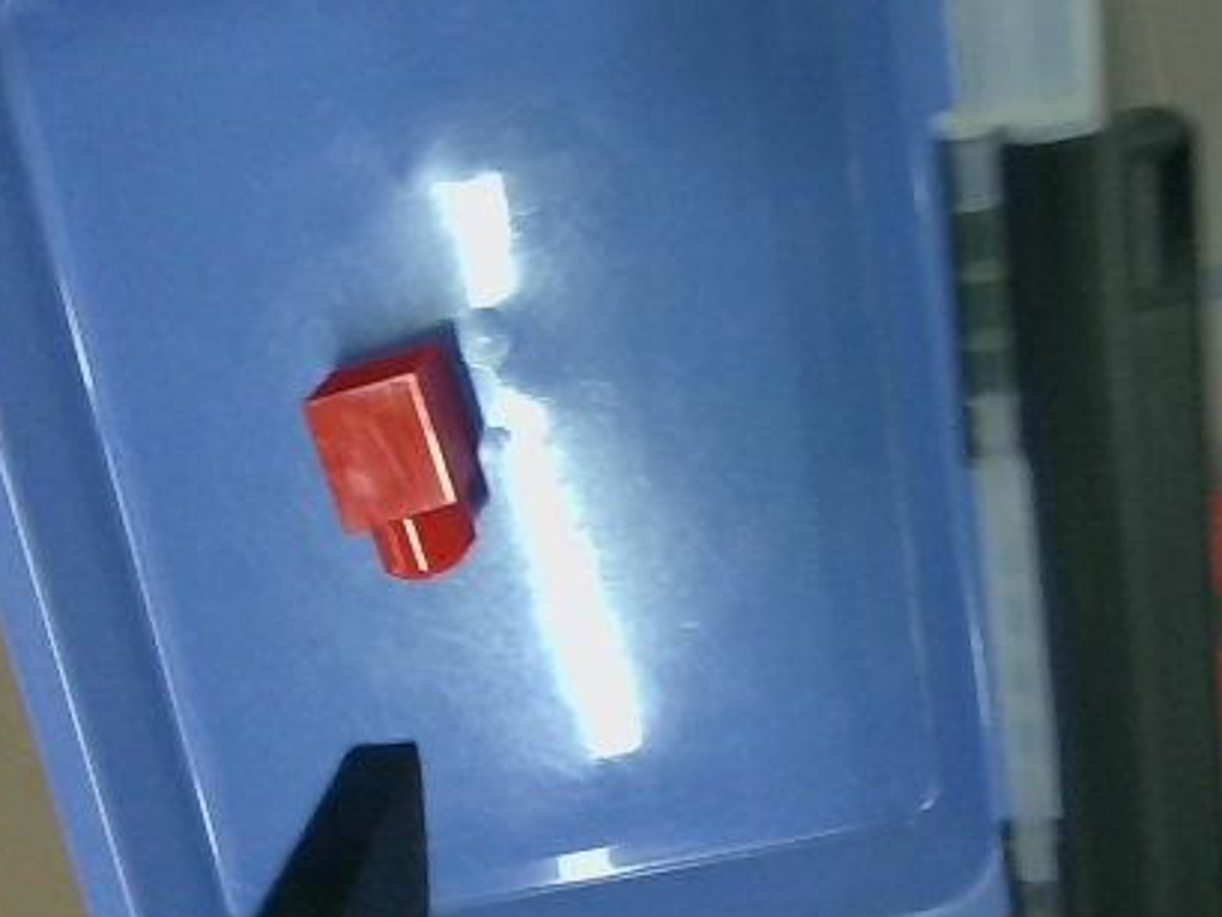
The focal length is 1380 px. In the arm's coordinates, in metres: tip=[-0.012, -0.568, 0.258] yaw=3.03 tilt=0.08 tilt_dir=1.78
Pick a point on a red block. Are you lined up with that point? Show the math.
Red block: pixel (386, 419)
Spot straight below the gripper: (755, 327)
Gap right in the image ≈ -0.093 m
Gap up in the image ≈ -0.013 m
Image right, in the arm's axes = (cos(yaw), sin(yaw)) = (cos(3.03), sin(3.03)) = (-0.994, 0.111)
Image up, in the arm's axes = (-sin(yaw), cos(yaw)) = (-0.111, -0.994)
Move = gap right * image right + gap up * image up = -0.093 * (-0.994, 0.111) + (-0.013) * (-0.111, -0.994) = (0.094, 0.003) m
Target = tip + move = (-0.012, -0.568) + (0.094, 0.003) = (0.082, -0.565) m
Distance to move = sqrt(0.094^2 + 0.003^2) = 0.094 m
Lined up (within 0.02 m)? 0.094 >= 0.02, so no
